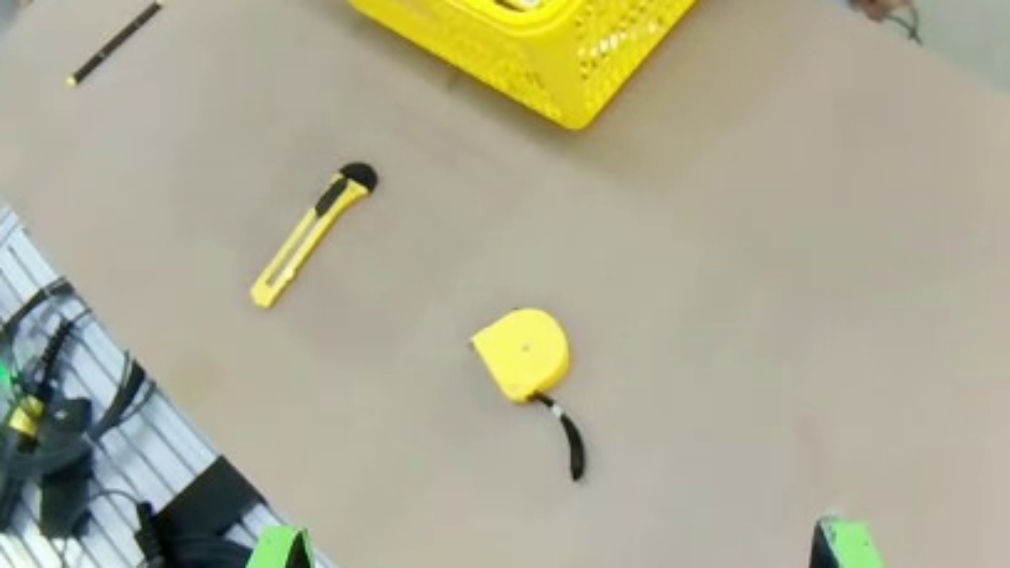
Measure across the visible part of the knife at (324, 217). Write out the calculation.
True size: about 14.6 cm
Edge pixels: (250, 300), (369, 167)
Size in the image = sqrt((369 - 250)^2 + (300 - 167)^2) = 178 px
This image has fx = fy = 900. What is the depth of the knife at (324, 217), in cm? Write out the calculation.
Distance = focal length * true size / size in the image = 900 * 14.6 / 178 = 73.8 cm
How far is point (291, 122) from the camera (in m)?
0.781
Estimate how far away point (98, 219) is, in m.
0.789
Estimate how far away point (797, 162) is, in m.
0.664
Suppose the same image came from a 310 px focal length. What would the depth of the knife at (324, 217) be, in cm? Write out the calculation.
Distance = focal length * true size / size in the image = 310 * 14.6 / 178 = 25.4 cm
